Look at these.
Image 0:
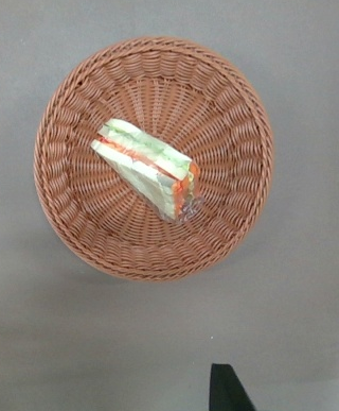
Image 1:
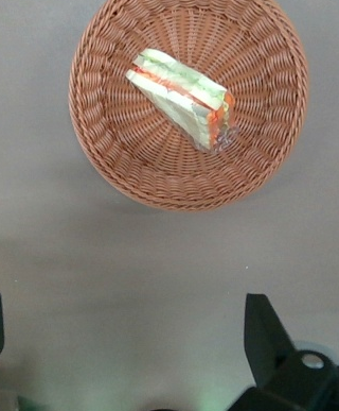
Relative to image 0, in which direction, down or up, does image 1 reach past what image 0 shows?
down
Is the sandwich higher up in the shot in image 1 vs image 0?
yes
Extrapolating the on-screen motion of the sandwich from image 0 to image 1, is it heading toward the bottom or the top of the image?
the top
